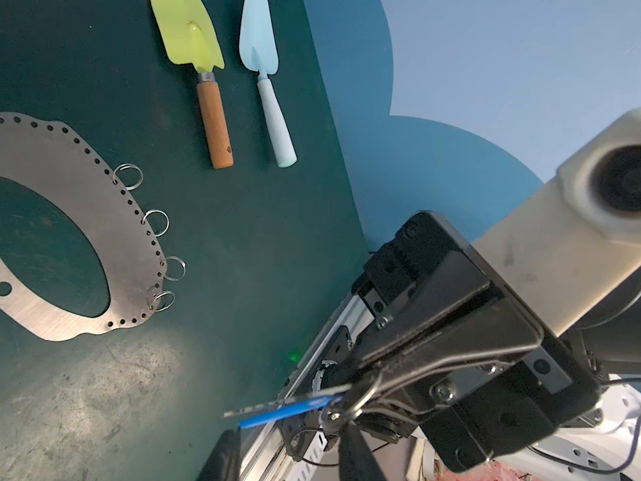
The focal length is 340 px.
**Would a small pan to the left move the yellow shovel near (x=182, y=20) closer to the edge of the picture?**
no

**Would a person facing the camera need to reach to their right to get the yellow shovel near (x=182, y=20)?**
yes

